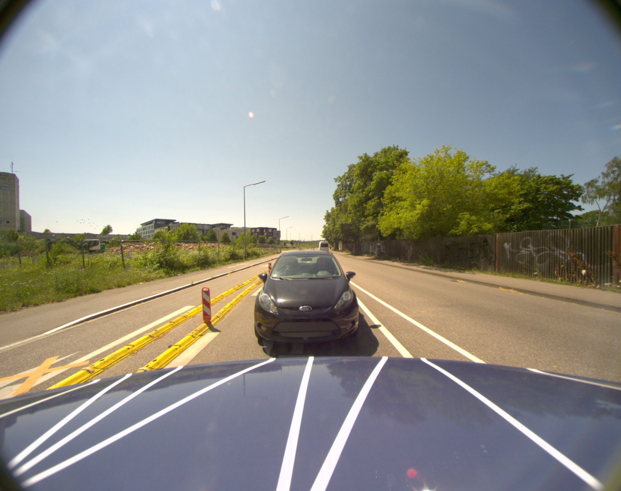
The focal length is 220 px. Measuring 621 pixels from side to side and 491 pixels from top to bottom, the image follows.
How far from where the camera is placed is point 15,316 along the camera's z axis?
212 inches

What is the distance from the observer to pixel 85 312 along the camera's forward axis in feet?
19.0

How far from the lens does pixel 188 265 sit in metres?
14.0

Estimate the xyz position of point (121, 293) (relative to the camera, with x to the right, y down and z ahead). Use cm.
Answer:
(-699, 167, 800)

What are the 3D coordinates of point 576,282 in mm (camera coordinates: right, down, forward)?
(9503, 1226, 7824)

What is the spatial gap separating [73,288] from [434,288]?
42.2 feet

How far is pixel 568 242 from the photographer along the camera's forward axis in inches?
318

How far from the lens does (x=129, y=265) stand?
12.8 metres

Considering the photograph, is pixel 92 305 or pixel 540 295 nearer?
pixel 92 305

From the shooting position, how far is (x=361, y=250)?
31.9 m

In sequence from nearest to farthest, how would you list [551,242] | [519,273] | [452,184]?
[551,242], [519,273], [452,184]

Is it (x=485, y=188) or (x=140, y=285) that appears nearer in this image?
(x=140, y=285)

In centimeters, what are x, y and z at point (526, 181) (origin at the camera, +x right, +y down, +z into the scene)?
(4736, -1452, 4803)

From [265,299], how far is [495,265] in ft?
41.5

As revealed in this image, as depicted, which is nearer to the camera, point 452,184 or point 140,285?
point 140,285

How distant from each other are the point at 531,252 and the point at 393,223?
7.29 metres

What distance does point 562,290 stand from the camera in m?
7.57

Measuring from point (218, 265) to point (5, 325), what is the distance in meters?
12.6

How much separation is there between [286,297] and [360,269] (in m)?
13.2

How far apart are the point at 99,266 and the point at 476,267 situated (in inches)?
877

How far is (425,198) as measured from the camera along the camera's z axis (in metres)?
14.3

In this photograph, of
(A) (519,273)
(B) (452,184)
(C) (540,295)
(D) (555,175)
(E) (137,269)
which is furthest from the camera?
(D) (555,175)

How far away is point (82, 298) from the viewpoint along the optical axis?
7.11m
